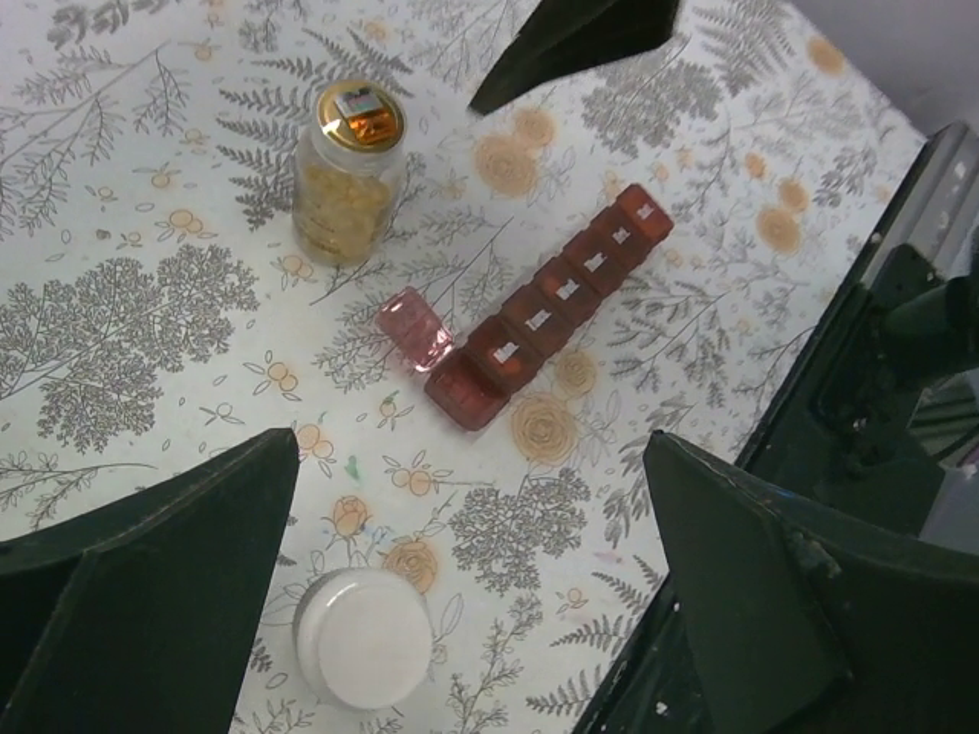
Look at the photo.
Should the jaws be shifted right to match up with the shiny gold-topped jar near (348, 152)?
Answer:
no
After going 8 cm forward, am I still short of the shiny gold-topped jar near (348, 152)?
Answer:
yes
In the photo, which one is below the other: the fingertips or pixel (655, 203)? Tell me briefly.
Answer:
The fingertips appear below pixel (655, 203) in the photo.
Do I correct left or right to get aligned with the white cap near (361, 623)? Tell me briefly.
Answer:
To reach the white cap near (361, 623), the hand has to go left.
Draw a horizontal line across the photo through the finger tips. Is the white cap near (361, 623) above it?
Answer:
No.
